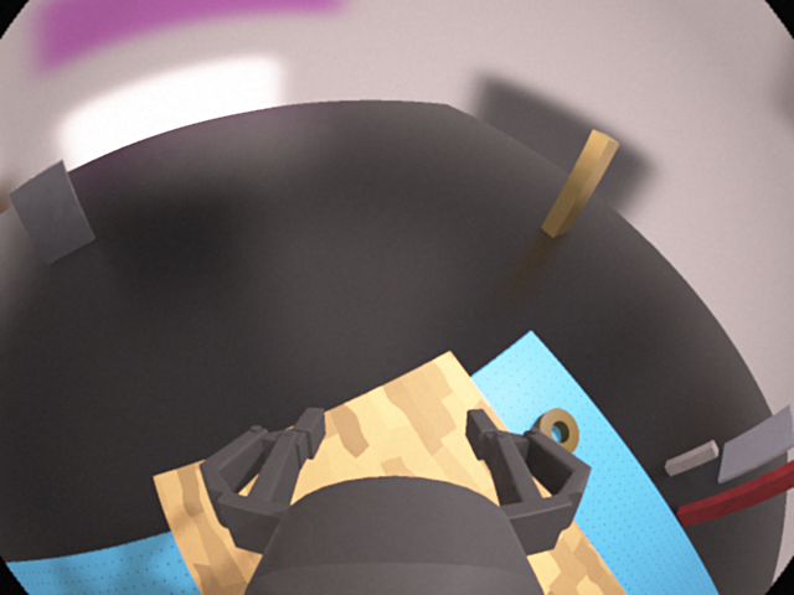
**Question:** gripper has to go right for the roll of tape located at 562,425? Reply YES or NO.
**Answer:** YES

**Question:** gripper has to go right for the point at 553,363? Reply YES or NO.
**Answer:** YES

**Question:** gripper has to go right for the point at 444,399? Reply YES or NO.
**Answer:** YES

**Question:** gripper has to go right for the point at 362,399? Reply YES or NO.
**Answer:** NO

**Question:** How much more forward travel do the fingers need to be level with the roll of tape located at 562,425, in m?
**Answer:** About 0.187 m.

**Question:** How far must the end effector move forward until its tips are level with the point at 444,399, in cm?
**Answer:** 20.3 cm from the fingertips.

